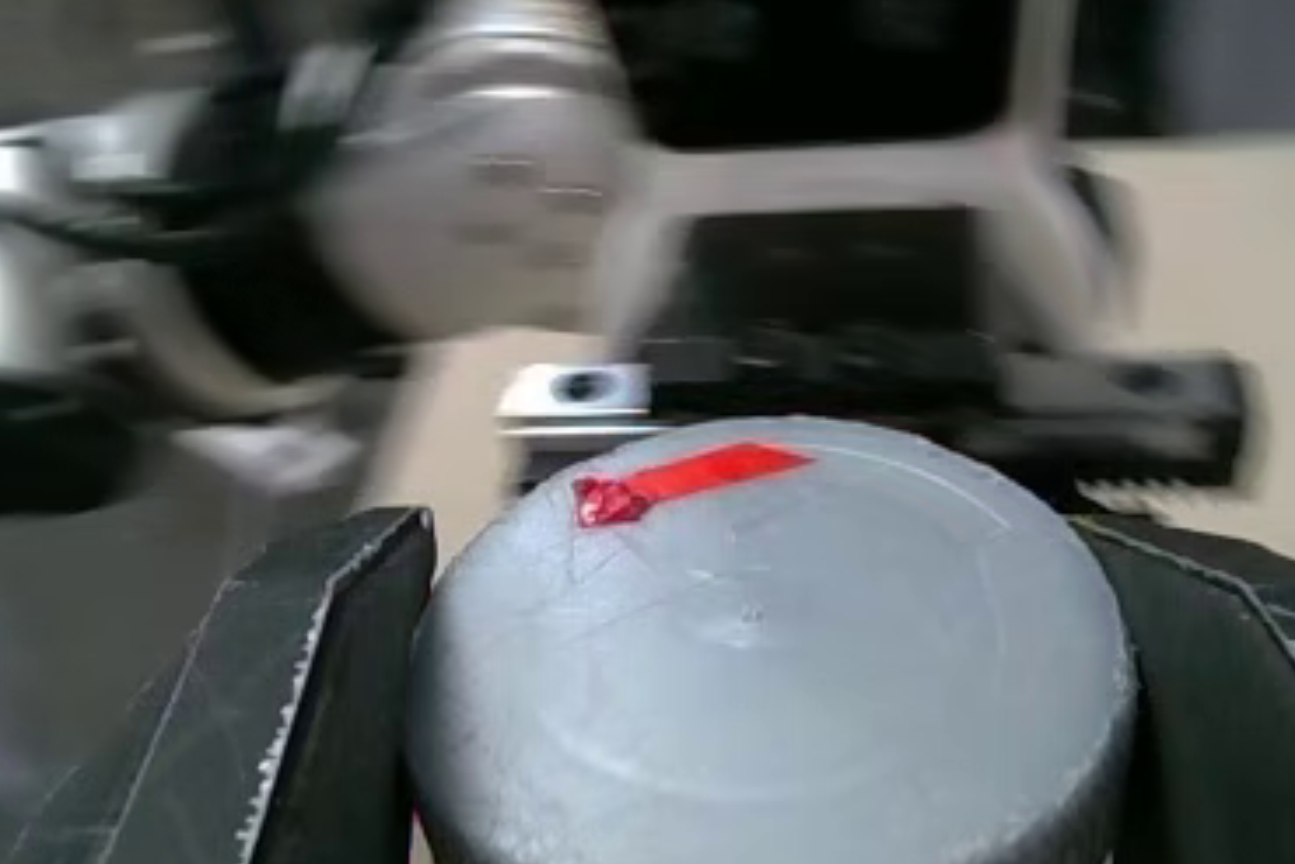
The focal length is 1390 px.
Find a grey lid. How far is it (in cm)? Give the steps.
Position in the image: (771, 746)
Opposite edges: (411, 727), (1128, 727)
Span in pixels = 1128 - 411 = 717 px
True span ≈ 4.3 cm
Distance from the camera = focal length × true span / span in pixels = 1390 × 4.3 / 717 = 8.3 cm
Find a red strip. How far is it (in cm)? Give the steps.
Position in the image: (607, 501)
Opposite edges: (575, 506), (807, 455)
Span in pixels = √((807 - 575)² + (506 - 455)²) = 238 px
True span ≈ 1.8 cm
Distance from the camera = focal length × true span / span in pixels = 1390 × 1.8 / 238 = 10.5 cm
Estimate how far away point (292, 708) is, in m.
0.071
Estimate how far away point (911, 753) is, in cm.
8.1
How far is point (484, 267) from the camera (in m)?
0.250
